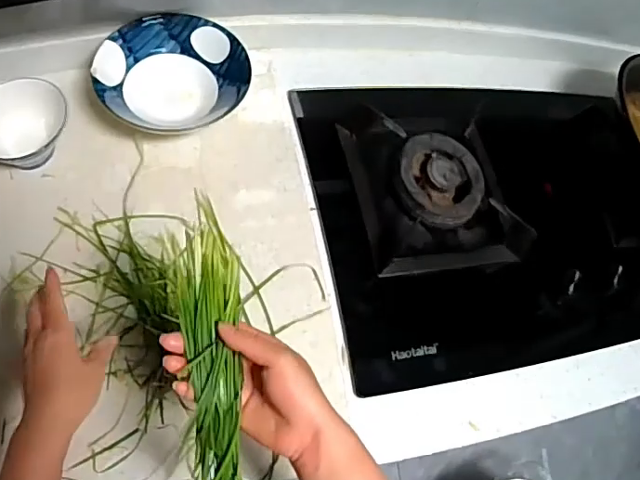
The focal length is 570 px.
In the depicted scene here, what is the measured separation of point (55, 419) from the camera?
38.4cm

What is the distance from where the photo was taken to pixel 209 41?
2.424 feet

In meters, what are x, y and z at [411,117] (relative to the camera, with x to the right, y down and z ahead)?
(0.144, -0.183, 0.850)

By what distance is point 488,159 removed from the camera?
83.6cm

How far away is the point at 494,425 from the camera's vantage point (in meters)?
0.677

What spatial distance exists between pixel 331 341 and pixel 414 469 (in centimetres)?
91.9

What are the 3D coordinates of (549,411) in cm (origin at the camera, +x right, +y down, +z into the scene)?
(31.8, 21.0, 69.5)

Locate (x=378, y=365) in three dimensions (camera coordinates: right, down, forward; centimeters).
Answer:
(7.4, 14.7, 67.8)

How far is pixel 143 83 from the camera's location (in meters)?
0.791

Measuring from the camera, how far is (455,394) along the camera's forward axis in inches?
27.03

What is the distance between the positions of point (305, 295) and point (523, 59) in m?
0.547

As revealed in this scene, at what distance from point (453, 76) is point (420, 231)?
28.8 centimetres

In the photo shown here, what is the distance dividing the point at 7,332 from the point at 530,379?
2.192ft

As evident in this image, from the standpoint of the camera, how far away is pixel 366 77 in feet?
2.784

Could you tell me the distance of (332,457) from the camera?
402mm

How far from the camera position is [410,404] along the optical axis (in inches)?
26.42
